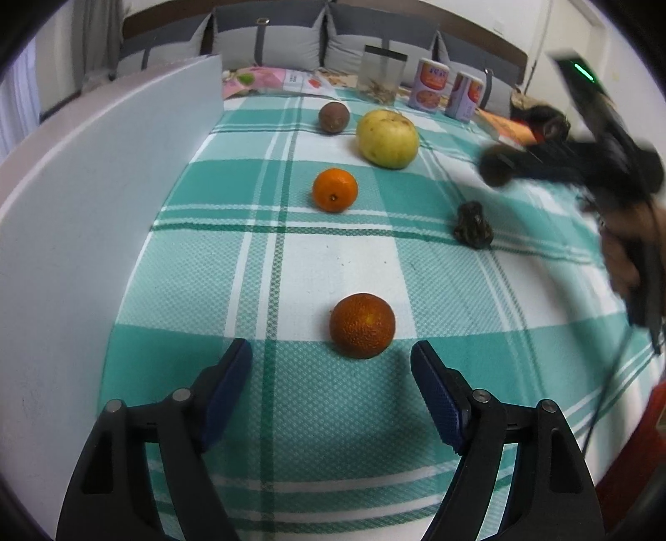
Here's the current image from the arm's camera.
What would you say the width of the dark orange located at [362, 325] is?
Close to 3.1cm.
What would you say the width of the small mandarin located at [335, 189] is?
Close to 3.3cm.
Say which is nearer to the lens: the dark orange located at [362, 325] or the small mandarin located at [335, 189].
It's the dark orange.
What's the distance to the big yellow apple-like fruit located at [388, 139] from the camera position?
Estimated at 21.2cm.
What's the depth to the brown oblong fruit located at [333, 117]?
Estimated at 25.9cm.
